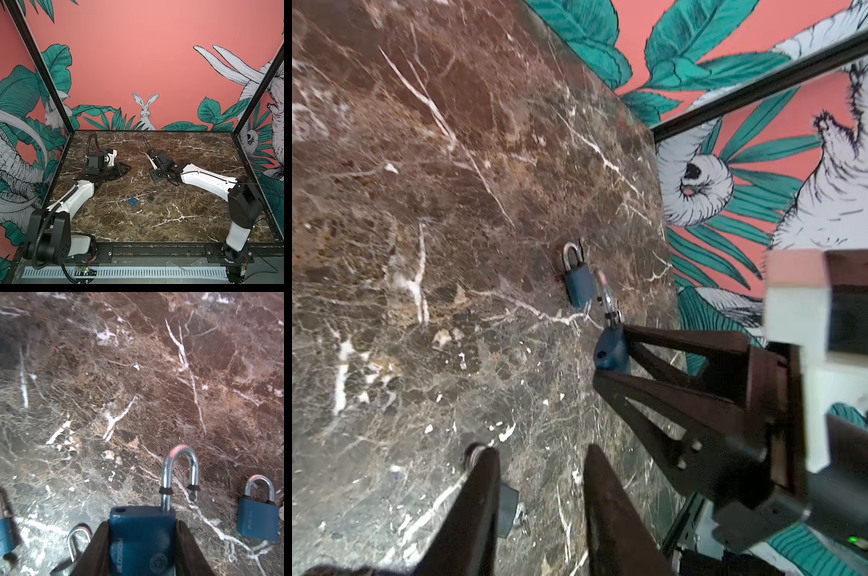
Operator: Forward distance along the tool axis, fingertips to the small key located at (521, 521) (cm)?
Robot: 10.1
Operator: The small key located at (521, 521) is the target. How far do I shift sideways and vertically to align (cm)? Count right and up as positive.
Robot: (-1.1, -21.6)
